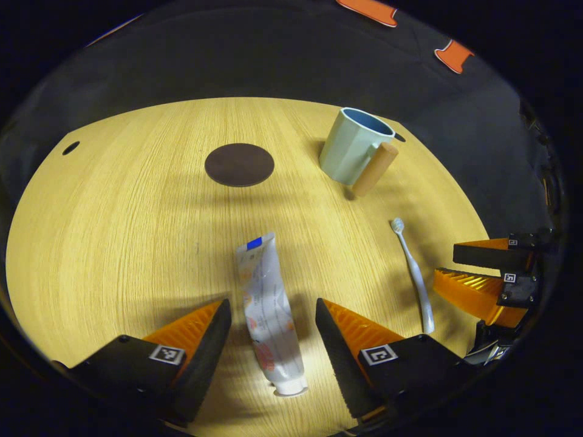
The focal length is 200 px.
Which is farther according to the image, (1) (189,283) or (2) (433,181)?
(2) (433,181)

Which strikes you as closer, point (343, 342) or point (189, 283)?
point (343, 342)

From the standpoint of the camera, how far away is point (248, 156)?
0.816ft

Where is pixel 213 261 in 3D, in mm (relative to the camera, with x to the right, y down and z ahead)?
(-71, 45, 164)

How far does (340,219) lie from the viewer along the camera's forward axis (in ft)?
0.739

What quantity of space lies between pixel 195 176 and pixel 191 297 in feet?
0.522

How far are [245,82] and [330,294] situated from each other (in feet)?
1.704

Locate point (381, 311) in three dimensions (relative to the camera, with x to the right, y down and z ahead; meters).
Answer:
(0.100, 0.111, 0.172)

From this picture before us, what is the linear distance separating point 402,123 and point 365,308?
2.280 feet

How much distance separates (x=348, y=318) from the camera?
106 mm

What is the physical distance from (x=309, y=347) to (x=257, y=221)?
0.151 m

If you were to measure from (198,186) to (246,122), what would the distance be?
0.183 m

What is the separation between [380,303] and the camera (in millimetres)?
177

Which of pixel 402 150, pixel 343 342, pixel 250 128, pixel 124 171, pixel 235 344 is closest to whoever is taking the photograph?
pixel 343 342

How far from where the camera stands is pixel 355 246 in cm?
20.9

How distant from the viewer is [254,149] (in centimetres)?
26.0

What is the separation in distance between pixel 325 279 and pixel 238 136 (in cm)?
26.2

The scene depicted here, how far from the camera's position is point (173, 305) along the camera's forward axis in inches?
5.16

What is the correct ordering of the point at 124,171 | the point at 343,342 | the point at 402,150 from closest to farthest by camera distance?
the point at 343,342 → the point at 124,171 → the point at 402,150

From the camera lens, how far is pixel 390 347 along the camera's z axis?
0.065 metres

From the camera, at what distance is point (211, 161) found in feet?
0.749

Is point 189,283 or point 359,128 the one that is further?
point 359,128

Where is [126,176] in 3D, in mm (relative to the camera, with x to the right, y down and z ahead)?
(-222, -69, 188)
